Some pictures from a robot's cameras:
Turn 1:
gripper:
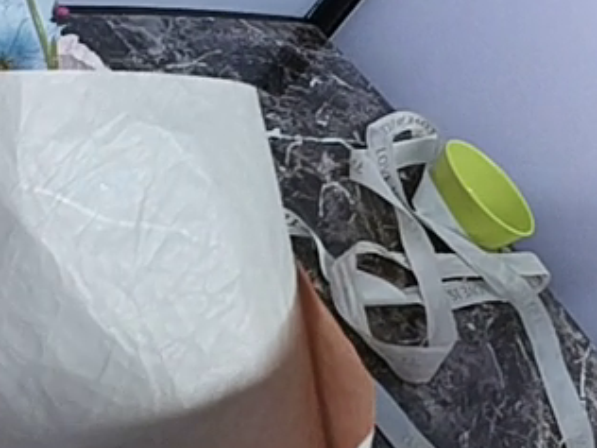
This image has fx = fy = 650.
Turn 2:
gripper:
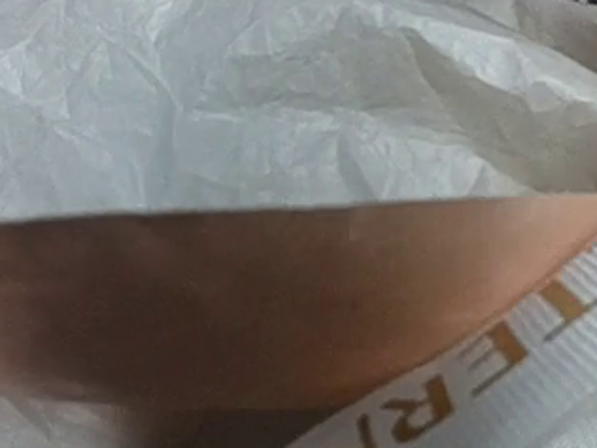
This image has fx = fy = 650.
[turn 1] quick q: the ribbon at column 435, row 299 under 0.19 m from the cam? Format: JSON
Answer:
{"estimate": false}
